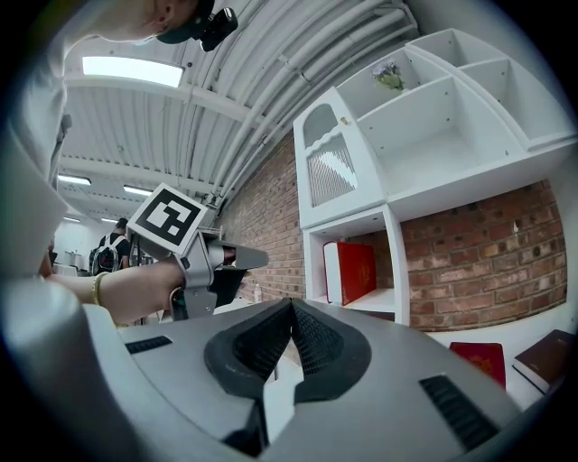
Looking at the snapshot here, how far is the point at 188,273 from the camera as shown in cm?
10.9

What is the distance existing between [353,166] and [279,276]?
970mm

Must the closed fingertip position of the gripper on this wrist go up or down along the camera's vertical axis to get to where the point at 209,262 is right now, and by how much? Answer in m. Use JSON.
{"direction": "up", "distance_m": 0.021}

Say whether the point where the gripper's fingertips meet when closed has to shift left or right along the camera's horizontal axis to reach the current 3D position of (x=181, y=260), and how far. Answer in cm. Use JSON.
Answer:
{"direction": "left", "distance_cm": 9.5}

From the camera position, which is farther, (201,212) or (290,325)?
(201,212)

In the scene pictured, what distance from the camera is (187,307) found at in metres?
0.111

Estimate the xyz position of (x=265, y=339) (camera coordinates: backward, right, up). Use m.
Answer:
(-0.072, -0.015, -0.069)

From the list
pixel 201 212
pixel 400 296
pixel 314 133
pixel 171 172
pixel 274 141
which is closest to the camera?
pixel 201 212

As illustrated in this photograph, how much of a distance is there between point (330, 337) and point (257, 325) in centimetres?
4.2

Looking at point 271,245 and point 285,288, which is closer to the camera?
point 285,288

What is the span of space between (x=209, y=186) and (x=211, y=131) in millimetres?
1429

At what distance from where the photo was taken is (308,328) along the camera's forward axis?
81mm

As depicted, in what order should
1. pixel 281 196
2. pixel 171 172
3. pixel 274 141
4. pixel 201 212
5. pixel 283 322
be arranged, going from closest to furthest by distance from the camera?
pixel 283 322
pixel 201 212
pixel 281 196
pixel 274 141
pixel 171 172

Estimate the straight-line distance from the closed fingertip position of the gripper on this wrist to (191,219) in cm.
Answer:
11.8

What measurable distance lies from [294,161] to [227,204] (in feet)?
8.280

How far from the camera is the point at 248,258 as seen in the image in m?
0.178

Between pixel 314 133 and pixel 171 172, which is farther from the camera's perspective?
pixel 171 172

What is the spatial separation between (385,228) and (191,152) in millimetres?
2813

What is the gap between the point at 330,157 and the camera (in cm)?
44.1

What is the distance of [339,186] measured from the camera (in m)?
0.401

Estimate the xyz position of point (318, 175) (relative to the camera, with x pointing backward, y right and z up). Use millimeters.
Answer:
(-477, 104, 204)

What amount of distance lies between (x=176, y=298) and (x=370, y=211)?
1.355ft

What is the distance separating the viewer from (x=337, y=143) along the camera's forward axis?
42.6cm

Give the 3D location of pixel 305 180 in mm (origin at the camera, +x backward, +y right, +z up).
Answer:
(-519, 61, 197)

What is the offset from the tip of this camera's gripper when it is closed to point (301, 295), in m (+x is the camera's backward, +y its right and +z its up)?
(-0.765, 0.081, -0.389)

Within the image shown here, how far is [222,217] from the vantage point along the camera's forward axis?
10.855 feet

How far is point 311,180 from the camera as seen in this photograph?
50.4 cm
